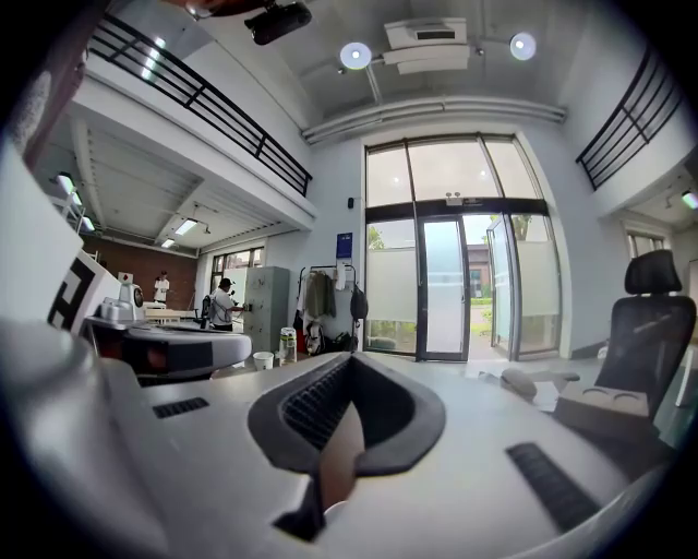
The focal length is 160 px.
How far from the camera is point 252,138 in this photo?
203.5 centimetres

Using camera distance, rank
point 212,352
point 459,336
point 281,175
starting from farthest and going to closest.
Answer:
point 281,175
point 459,336
point 212,352

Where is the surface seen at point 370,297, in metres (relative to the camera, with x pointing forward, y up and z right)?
(2.868, -0.441, 0.327)

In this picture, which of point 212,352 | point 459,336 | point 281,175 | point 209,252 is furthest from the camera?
point 209,252

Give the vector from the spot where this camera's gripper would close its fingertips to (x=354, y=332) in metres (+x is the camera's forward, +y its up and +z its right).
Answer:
(2.180, -0.812, 0.053)

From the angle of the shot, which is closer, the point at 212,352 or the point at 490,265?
the point at 212,352

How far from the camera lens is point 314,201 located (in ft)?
10.71

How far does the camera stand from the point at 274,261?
3.51 meters

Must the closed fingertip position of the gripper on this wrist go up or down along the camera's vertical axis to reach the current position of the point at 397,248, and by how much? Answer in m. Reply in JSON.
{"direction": "up", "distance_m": 0.477}

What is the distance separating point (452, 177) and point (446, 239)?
4.123ft

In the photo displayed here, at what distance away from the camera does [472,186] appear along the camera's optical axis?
7.717 feet

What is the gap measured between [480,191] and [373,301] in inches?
109.25

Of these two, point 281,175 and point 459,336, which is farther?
point 281,175

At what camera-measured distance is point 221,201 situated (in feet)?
7.86

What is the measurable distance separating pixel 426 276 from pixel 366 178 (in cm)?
231.8

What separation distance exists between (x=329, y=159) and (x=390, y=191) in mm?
1631

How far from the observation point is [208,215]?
9.220 feet

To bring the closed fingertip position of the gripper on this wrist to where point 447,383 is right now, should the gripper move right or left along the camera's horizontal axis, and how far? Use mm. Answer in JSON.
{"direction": "right", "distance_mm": 346}

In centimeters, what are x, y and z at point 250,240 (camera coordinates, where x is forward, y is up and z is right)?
(404.8, 87.6, -278.9)

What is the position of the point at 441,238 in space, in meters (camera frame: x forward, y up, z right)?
(2.513, 0.568, 1.491)

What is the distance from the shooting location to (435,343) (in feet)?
7.65

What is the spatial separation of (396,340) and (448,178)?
3.08 metres

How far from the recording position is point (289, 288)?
10.485 feet

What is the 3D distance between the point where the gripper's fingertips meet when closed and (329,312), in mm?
2618

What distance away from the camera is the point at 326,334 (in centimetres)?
269.0

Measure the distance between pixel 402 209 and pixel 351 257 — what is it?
1277 mm
